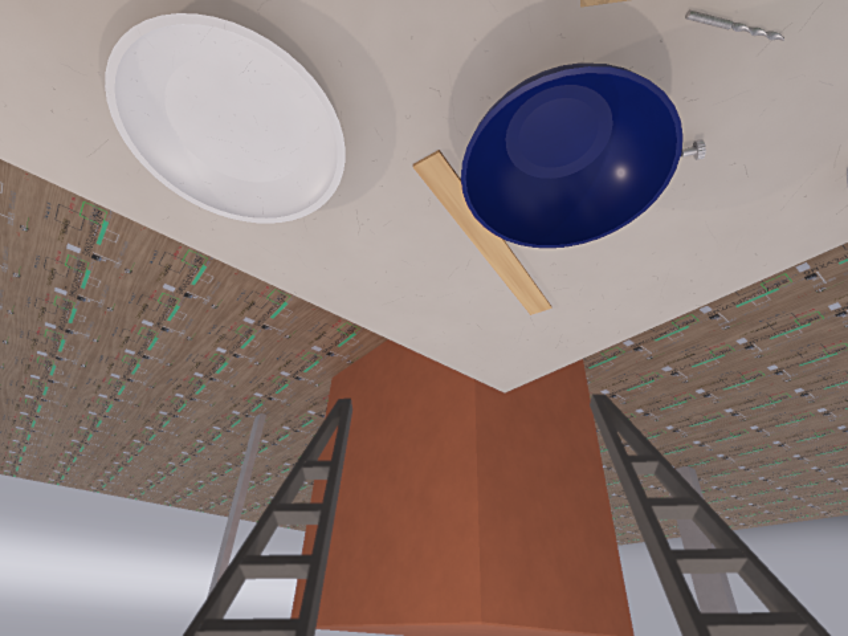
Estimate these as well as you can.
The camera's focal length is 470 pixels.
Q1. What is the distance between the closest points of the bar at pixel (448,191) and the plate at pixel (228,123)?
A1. 4.6 cm

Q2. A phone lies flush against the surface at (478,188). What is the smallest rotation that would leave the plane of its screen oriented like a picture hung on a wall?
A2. 25°

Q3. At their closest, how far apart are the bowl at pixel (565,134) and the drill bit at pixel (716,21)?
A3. 3.6 cm

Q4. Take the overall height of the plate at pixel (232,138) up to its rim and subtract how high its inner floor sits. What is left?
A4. 1.3 cm

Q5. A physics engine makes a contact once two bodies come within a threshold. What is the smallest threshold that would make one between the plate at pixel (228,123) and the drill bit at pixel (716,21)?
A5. 19.3 cm

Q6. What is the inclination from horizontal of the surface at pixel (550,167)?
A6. 3°

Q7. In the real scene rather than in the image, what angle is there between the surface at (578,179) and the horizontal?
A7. 38°

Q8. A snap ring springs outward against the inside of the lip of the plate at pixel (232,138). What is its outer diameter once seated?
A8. 13.1 cm

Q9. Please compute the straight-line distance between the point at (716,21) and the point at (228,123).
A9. 28.2 cm

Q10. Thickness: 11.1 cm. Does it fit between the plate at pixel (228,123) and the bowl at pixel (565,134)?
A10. no

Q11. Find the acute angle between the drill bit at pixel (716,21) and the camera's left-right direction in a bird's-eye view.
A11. 11°

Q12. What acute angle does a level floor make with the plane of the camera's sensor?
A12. 54°

